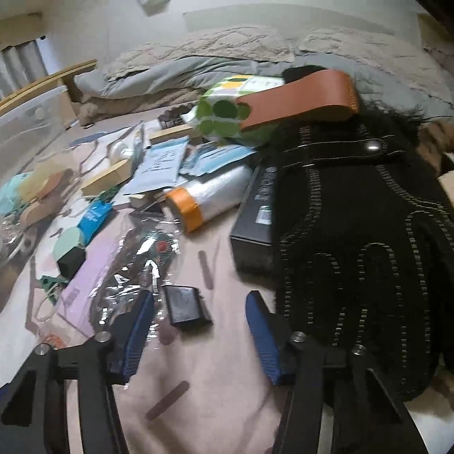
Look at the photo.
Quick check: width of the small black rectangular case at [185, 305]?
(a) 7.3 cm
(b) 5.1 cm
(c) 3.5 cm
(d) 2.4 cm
d
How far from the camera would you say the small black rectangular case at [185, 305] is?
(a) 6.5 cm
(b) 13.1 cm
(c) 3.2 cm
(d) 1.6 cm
b
